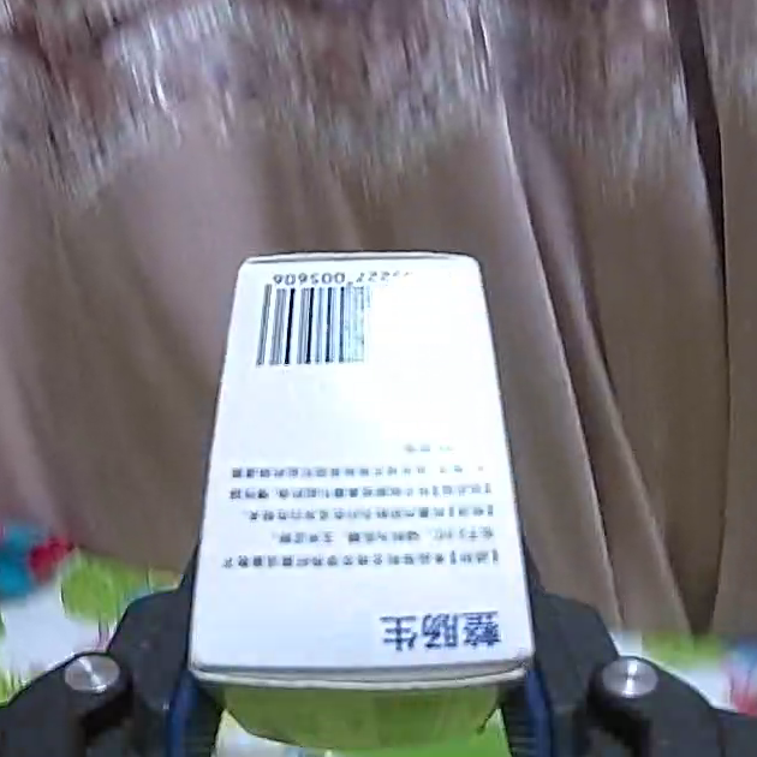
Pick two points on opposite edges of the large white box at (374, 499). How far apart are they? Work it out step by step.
True span: about 4.0 cm
Edges: (205, 502), (515, 498)
Span in the image = sqrt((515 - 205)^2 + (502 - 498)^2) = 310 px
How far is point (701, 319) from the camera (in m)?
0.529
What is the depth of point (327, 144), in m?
0.599
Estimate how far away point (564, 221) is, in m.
0.590
